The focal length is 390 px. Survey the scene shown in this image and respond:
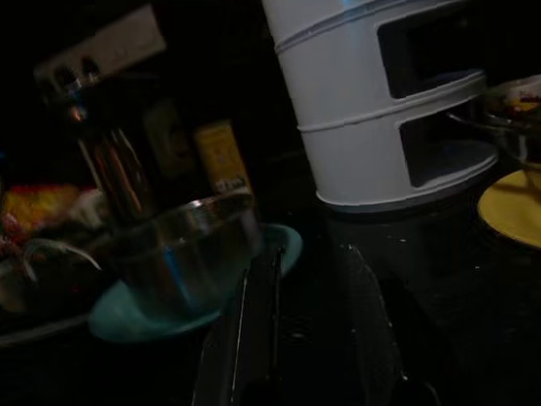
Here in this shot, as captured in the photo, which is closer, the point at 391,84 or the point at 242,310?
the point at 242,310

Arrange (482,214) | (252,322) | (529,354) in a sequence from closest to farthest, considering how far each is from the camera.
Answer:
(252,322) → (529,354) → (482,214)

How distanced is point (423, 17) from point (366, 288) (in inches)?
16.15

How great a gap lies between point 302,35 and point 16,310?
452 mm

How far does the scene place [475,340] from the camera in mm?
204

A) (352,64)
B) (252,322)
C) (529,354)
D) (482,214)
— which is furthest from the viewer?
(352,64)

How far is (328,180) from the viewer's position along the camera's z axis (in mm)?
479

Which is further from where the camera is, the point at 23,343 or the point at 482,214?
the point at 23,343

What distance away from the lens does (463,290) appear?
0.808 ft

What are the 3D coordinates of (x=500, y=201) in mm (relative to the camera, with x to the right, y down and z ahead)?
(188, -1, 314)

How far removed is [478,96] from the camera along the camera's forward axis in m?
0.45

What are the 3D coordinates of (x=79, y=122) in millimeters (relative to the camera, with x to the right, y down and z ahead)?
(-266, -112, 552)

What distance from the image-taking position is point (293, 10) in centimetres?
41.2

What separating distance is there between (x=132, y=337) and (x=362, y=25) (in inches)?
13.84

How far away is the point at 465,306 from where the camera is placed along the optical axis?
0.760 feet

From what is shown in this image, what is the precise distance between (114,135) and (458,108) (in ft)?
1.55

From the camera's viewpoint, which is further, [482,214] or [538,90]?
[538,90]

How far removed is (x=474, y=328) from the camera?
0.21 m

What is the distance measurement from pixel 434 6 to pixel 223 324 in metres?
0.43

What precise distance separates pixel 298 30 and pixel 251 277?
390mm

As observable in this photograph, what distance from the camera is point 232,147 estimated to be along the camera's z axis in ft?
2.26

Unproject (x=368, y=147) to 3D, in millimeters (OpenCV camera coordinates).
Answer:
(107, -61, 424)

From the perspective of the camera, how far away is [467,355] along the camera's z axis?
0.643 ft
